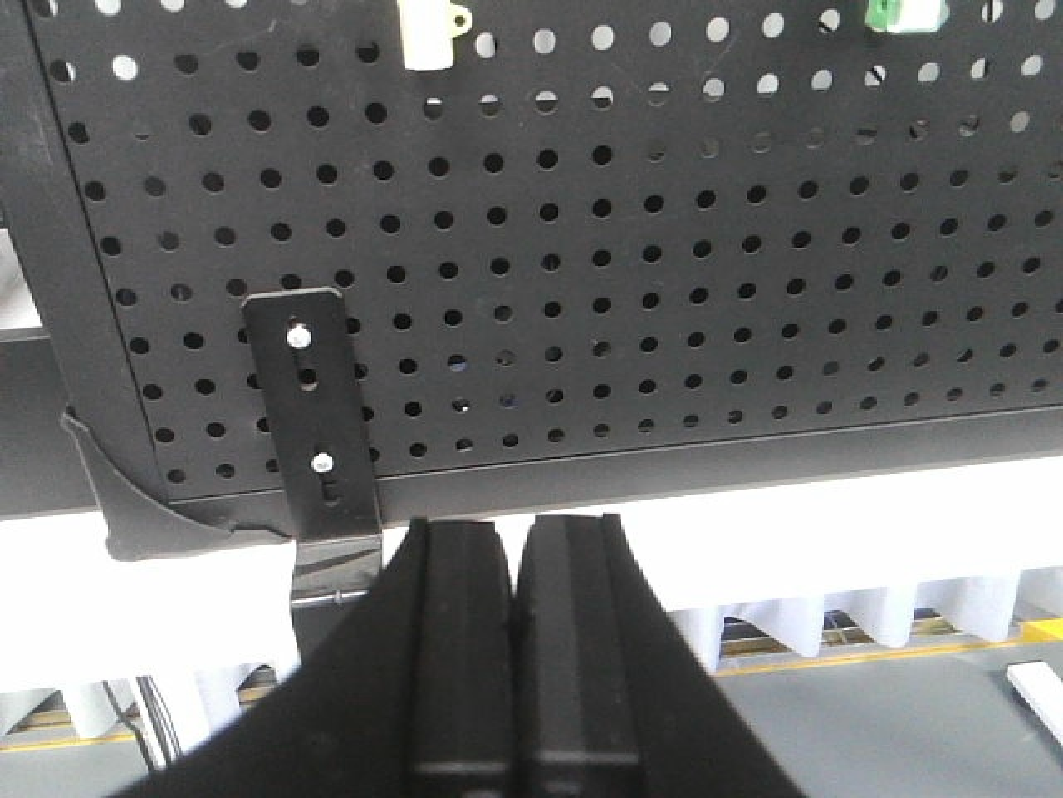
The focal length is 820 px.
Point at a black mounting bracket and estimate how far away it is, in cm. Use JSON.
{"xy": [313, 418], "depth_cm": 26.4}
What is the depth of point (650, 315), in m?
0.264
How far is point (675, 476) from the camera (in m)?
0.295
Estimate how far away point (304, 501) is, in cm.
27.7
